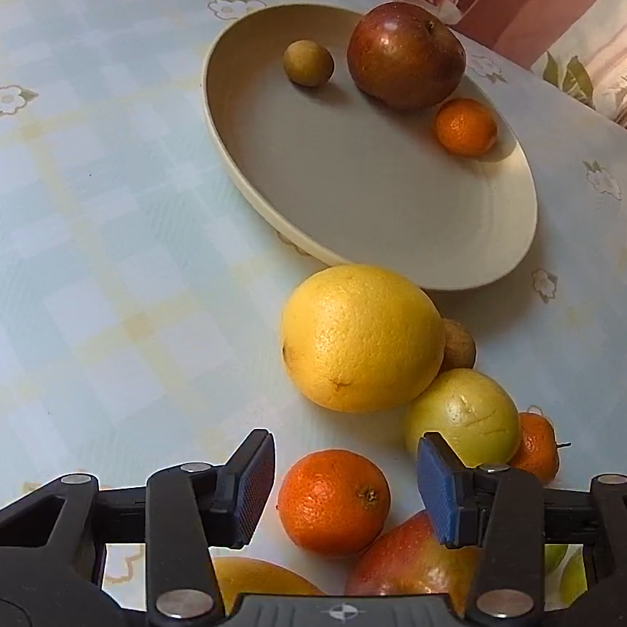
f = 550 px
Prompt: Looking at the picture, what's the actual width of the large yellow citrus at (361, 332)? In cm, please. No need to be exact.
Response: about 6cm

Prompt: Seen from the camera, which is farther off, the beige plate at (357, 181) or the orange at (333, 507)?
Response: the beige plate

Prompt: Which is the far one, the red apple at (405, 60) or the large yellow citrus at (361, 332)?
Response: the red apple

